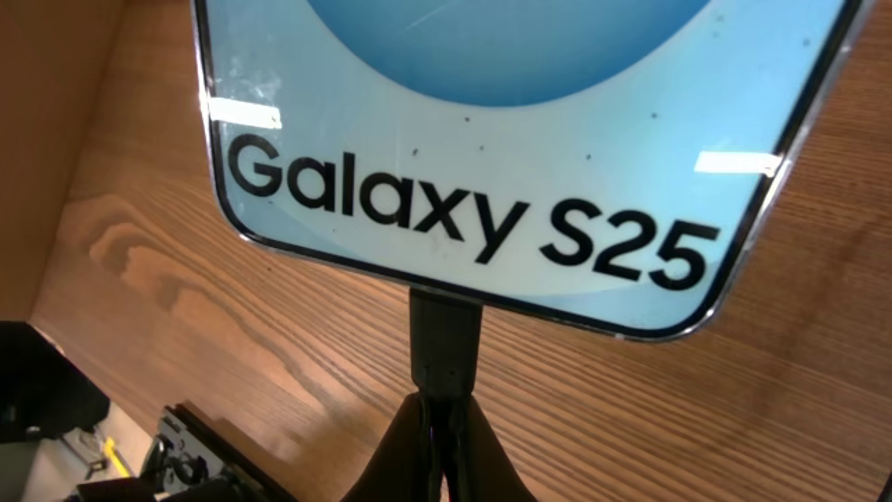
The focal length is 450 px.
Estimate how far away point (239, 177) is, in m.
0.062
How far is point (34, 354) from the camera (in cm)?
193.4
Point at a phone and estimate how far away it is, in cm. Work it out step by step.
Location: (519, 154)
Opposite edges: (212, 170), (789, 170)
Span in the image = 789 - 212 = 577 px
True span: about 6.9 cm
Depth = focal length * true span / span in the image = 450 * 6.9 / 577 = 5.4 cm
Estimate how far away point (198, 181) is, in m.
0.539
